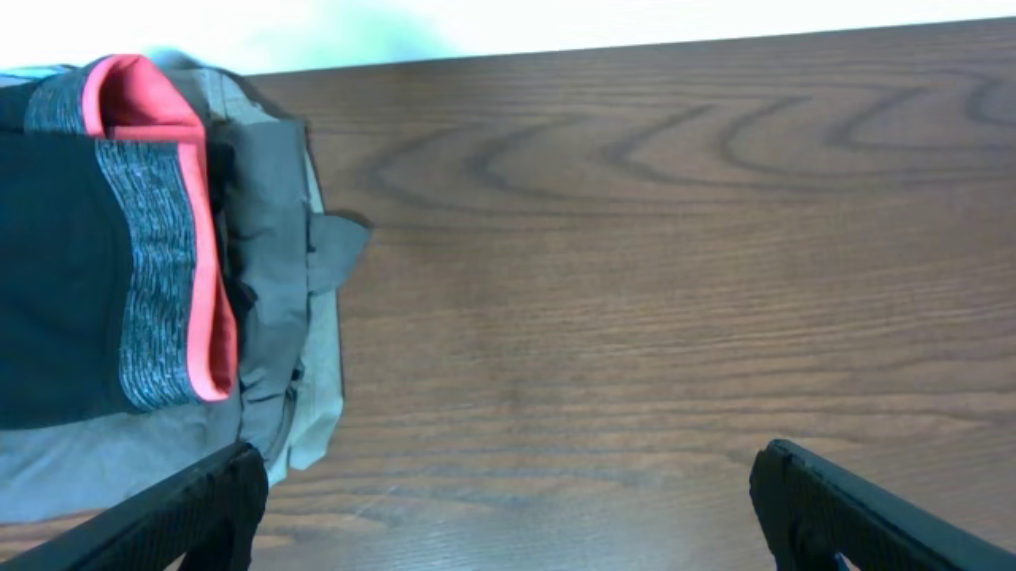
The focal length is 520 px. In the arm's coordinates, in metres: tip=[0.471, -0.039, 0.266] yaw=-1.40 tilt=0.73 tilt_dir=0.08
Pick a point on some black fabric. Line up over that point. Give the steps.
Black fabric: pixel (65, 238)
Spot straight below the gripper: (475, 441)
Error right in the picture ~ -0.224 m
Error up in the picture ~ 0.103 m
Picture right, in the arm's axes = (cos(yaw), sin(yaw)) = (cos(-1.40), sin(-1.40)) = (0.170, -0.985)
Picture up, in the arm's axes = (-sin(yaw), cos(yaw)) = (0.985, 0.170)
Move = error right * picture right + error up * picture up = -0.224 * (0.170, -0.985) + 0.103 * (0.985, 0.170) = (0.063, 0.238) m
New position = tip + move = (0.471, -0.039) + (0.063, 0.238) = (0.534, 0.199) m
Length of the move = sqrt(0.063**2 + 0.238**2) = 0.246 m
Lined up already (within 0.02 m)? 0.246 >= 0.02, so no
